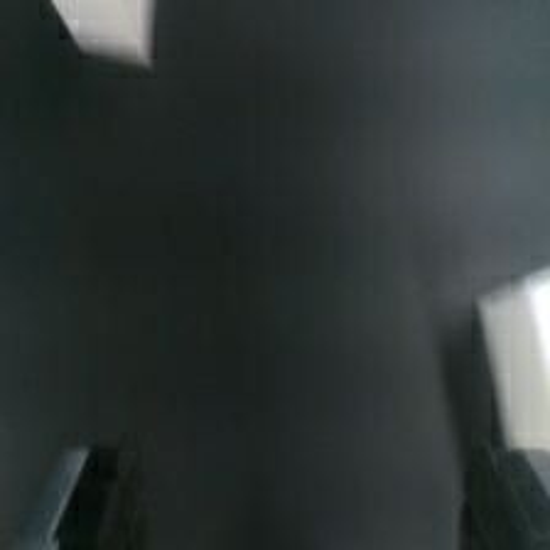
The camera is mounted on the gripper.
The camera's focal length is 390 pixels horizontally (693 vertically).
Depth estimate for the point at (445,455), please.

155 millimeters.

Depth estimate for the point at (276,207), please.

165 millimeters.

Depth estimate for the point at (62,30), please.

170 millimeters.

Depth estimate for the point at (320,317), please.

160 millimeters.

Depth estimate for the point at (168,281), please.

161 millimeters.

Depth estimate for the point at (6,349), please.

157 millimeters.

